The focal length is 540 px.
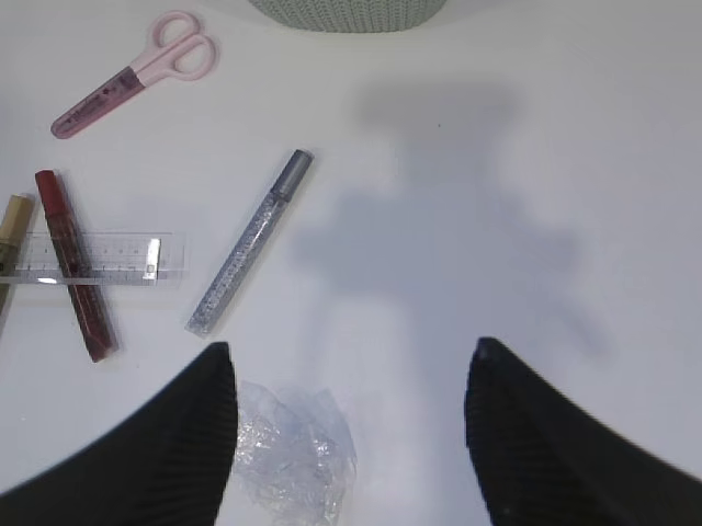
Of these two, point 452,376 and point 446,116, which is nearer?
point 452,376

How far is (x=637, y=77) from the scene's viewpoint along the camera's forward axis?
0.326 metres

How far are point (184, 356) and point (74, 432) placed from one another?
8.1 centimetres

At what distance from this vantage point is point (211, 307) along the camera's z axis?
12.74 inches

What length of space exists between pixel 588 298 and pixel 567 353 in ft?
0.109

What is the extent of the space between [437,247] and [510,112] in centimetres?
9.5

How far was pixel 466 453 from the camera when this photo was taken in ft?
0.986

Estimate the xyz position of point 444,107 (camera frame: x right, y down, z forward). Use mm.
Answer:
(57, -85, 338)

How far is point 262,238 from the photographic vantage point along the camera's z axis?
0.330 metres

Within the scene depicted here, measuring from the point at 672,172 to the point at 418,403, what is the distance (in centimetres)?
19.8

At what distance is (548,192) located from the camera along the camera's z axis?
320mm

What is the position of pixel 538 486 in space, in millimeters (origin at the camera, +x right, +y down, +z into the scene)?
(28, 37, 82)

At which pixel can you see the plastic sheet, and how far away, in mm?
(291, 454), 312 mm

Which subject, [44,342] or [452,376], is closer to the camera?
[452,376]

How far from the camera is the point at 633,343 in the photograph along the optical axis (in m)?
0.300

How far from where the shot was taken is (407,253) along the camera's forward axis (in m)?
0.325

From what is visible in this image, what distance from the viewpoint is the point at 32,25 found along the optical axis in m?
0.386

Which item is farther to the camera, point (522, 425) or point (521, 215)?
point (521, 215)
